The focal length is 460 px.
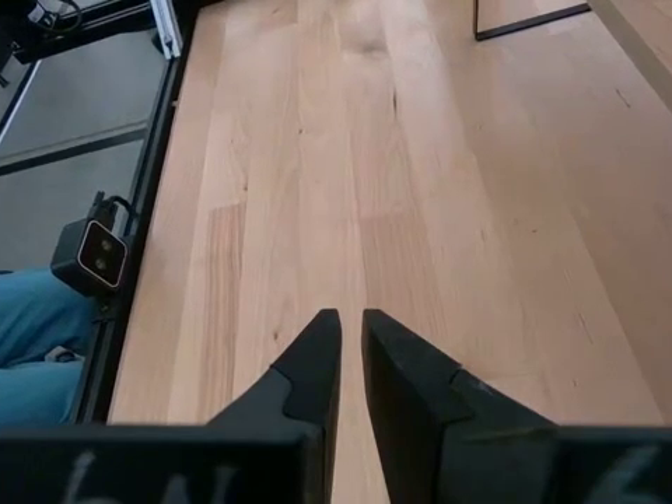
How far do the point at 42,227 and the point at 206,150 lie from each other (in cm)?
161.4

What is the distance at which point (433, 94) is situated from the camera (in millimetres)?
401

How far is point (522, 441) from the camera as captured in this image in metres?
0.04

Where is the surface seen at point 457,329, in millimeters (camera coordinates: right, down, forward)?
(73, 47, 282)

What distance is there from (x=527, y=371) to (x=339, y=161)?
8.52 inches

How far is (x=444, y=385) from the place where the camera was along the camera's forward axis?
0.07 m

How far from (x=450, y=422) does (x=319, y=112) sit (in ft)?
1.30

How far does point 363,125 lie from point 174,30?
30.8cm

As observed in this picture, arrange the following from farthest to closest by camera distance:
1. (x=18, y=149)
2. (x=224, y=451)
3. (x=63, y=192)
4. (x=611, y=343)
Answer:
(x=18, y=149) > (x=63, y=192) > (x=611, y=343) > (x=224, y=451)

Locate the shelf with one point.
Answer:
(349,356)

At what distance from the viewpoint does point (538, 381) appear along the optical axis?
0.838 feet

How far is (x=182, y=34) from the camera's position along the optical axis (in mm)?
571

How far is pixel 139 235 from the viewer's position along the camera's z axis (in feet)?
1.29

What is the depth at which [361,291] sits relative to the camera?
312 millimetres

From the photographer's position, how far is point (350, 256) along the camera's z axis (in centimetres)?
33.0

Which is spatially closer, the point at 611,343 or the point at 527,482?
the point at 527,482

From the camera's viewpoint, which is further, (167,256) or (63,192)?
(63,192)

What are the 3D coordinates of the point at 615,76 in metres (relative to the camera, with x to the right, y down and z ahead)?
(0.217, -0.137, 0.363)
